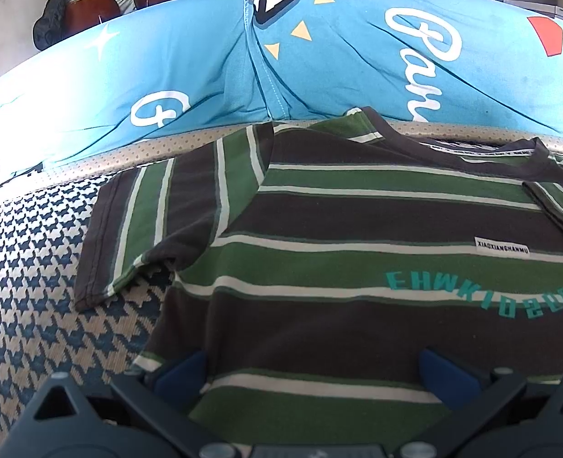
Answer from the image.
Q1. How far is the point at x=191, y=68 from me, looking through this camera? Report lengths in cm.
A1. 33.3 cm

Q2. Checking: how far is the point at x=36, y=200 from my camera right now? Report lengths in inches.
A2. 13.0 in

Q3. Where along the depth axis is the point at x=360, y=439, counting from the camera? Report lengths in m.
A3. 0.109 m

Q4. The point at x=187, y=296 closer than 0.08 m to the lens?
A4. Nope

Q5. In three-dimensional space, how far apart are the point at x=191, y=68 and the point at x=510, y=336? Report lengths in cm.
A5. 36.9 cm

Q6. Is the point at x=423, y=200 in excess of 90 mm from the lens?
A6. Yep

